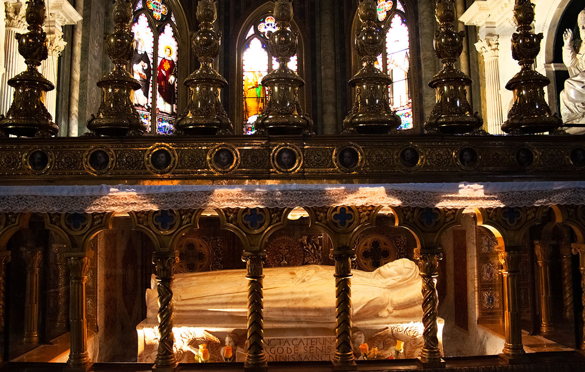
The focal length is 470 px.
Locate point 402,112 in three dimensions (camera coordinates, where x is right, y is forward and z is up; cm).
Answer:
(265, 1130, 177)

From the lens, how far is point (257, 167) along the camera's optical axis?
296 cm

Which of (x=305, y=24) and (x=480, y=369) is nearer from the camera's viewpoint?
(x=480, y=369)

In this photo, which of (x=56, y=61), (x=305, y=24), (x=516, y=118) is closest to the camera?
(x=516, y=118)

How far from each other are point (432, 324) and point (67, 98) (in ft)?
25.8

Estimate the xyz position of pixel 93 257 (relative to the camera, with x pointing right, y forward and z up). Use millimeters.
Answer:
(-1563, 3707, -567)

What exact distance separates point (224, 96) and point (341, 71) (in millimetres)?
3051

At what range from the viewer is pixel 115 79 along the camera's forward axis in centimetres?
312

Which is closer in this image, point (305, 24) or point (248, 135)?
point (248, 135)

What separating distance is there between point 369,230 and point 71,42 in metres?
6.83

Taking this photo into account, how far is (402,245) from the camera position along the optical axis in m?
5.05

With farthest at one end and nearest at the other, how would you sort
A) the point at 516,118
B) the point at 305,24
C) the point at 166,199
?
the point at 305,24 > the point at 516,118 > the point at 166,199

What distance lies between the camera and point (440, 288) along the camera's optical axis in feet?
14.5

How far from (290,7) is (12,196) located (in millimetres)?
2115

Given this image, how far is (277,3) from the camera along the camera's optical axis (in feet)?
10.5

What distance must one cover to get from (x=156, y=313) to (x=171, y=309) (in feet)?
2.99

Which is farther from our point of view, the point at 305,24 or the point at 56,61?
the point at 305,24

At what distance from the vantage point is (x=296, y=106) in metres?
3.17

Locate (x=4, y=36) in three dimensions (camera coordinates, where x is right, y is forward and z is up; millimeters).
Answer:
(-3905, 6391, 2025)

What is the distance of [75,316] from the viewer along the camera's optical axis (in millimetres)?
2812

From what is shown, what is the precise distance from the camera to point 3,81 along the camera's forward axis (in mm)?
6324

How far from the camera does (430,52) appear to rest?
1027 cm

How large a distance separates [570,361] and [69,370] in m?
3.07
